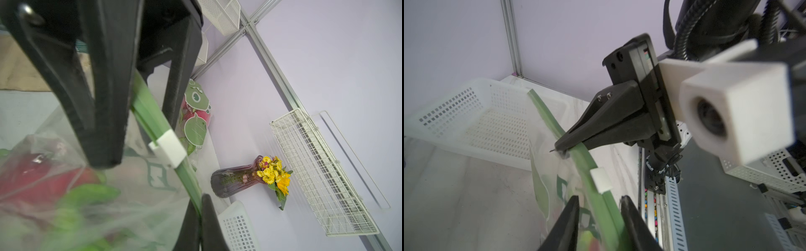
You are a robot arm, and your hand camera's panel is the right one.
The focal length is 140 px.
Depth of the white slider at 600,179 from the viewer?
[A] 39 mm
[B] 84 mm
[B] 84 mm
Estimate the actual length of the white slider at 600,179. Report lengths in millimeters.
15 mm
